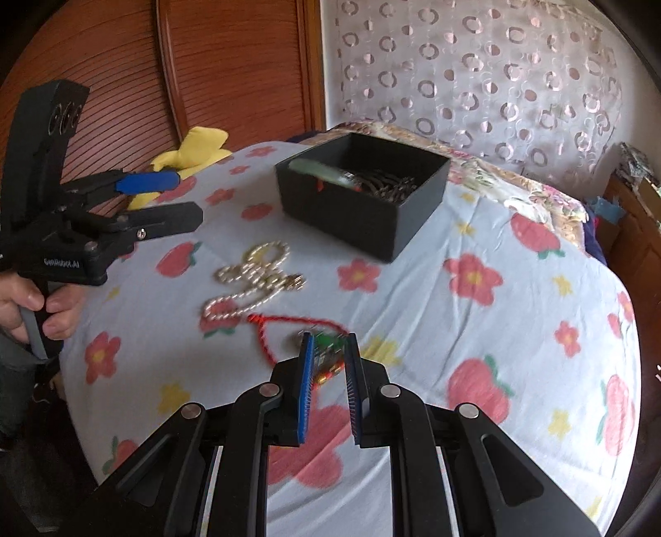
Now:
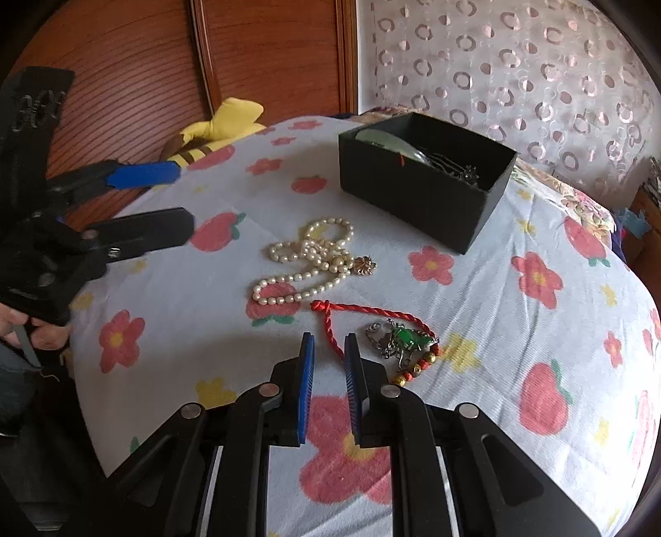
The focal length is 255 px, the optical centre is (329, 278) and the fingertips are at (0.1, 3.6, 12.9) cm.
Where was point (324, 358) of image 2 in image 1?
[258, 362]
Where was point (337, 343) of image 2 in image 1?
[268, 351]
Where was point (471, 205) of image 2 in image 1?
[387, 219]
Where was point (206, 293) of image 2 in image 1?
[168, 314]
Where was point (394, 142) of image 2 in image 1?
[317, 169]
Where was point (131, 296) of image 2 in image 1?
[107, 320]
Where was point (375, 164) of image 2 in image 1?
[302, 190]
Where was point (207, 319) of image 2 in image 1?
[168, 335]
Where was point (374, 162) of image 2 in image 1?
[300, 189]
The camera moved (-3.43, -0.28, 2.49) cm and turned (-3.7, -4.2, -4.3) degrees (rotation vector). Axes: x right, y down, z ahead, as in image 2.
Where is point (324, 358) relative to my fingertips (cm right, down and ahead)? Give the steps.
In image 1: (258, 362)
Lens distortion: too large to triangulate
Depth ≈ 13.1 cm
Right of the camera = (x − centre x) × depth ÷ focal length = (324 − 329) × 13.1 ÷ 255 = -0.3 cm
Down from the camera = (y − centre y) × depth ÷ focal length = (358 − 278) × 13.1 ÷ 255 = 4.1 cm
Offset = (right, down, depth) − fingertips = (-0.3, 4.1, 13.1) − (0.1, 3.6, 12.9) = (-0.4, 0.5, 0.2) cm
Would the fingertips close on that exact spot? yes
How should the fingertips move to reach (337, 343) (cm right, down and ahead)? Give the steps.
In image 1: (268, 351)
Lens distortion: small
With the camera's turn undone = (268, 351) rotated by (3.7, 4.2, 4.3) degrees = (284, 329)
Parallax in x = 284 − 337 = -53 px
Pixels from centre = 284 − 329 = -45 px
Depth = (focal length × move right − pixels from centre × move ahead) ÷ parallax = (255 × (-3.43) − (-45) × 2.49) ÷ (-53) = (-874.65 − (-112.05)) ÷ (-53) = -762.6 ÷ (-53) = 14.4 cm
Right of the camera = (x − centre x) × depth ÷ focal length = (337 − 329) × 14.4 ÷ 255 = 0.5 cm
Down from the camera = (y − centre y) × depth ÷ focal length = (343 − 278) × 14.4 ÷ 255 = 3.7 cm
Offset = (right, down, depth) − fingertips = (0.5, 3.7, 14.4) − (0.1, 3.6, 12.9) = (0.4, 0.1, 1.5) cm
Would the fingertips close on that exact spot? maybe
